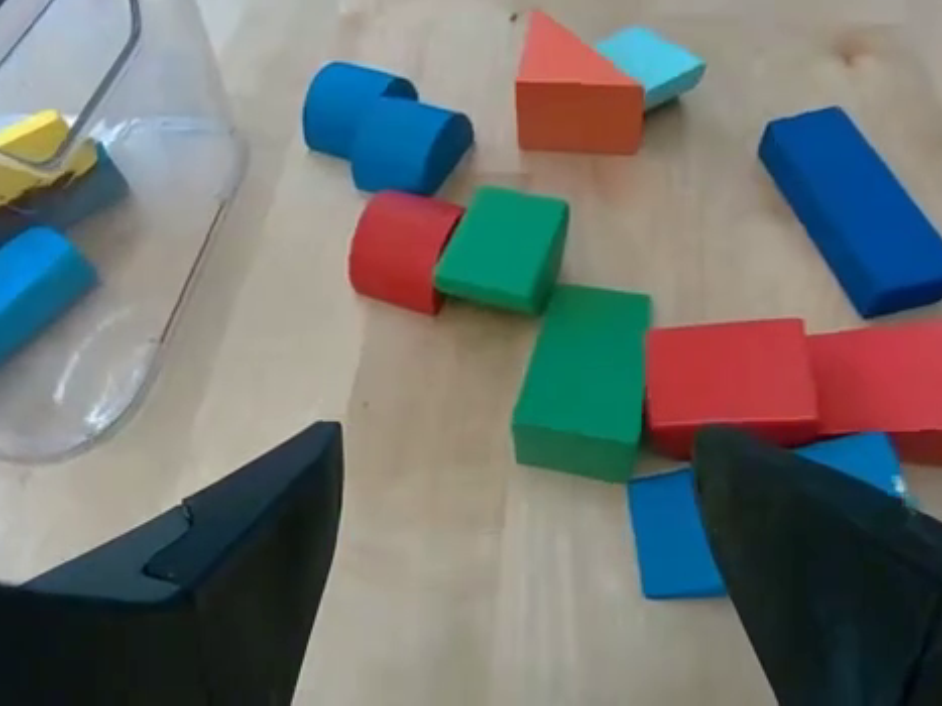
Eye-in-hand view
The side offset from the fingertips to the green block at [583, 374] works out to 2.2 cm to the right.
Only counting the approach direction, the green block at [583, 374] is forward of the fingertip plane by 5.8 cm.
